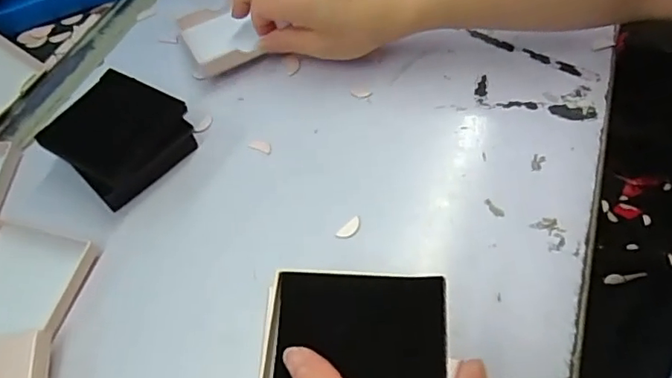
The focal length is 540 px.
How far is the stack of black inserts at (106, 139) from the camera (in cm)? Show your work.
Opposite edges: (90, 187), (184, 101)
True size ≈ 8.8 cm
Apparent size = sqrt((184 - 90)^2 + (187 - 101)^2) = 127 px
Distance = focal length * true size / apparent size = 540 * 8.8 / 127 = 37.4 cm
